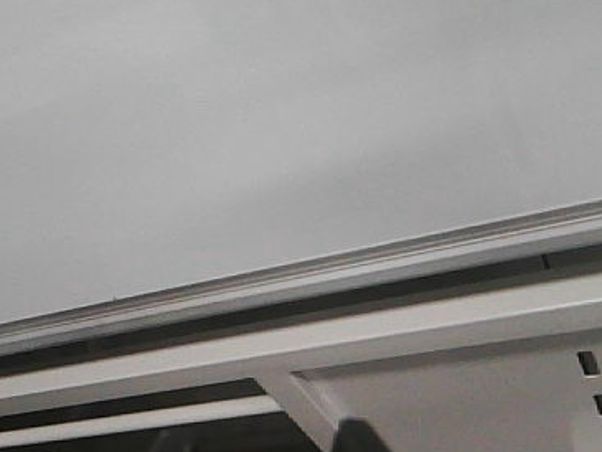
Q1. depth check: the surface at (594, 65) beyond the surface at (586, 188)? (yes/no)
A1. No

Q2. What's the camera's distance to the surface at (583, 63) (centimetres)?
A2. 25.2

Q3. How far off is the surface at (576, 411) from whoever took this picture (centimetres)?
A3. 41.8

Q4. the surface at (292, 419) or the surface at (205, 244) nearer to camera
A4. surface at (205, 244)

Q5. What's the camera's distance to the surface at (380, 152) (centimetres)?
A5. 28.4

